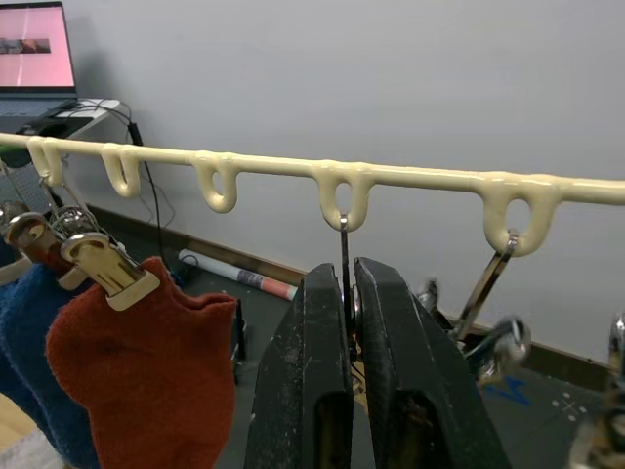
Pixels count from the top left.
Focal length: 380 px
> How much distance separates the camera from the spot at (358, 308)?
9.1 cm
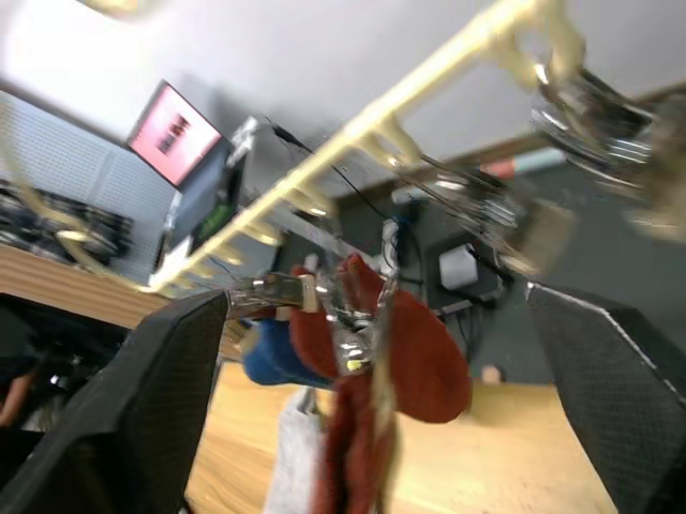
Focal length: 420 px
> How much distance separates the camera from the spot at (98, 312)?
50.4 cm
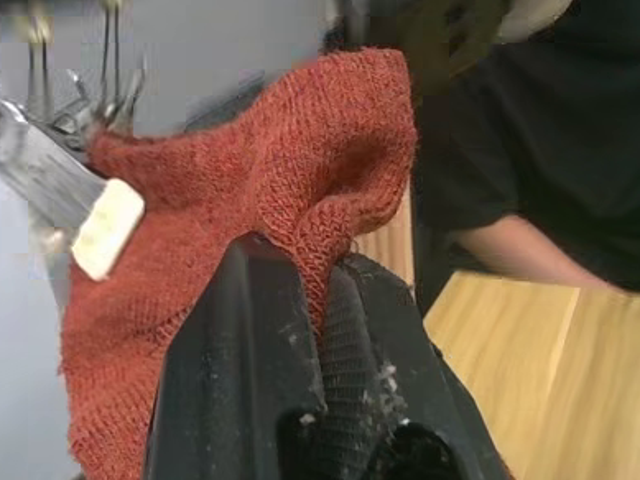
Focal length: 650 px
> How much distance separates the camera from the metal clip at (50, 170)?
14.8 cm
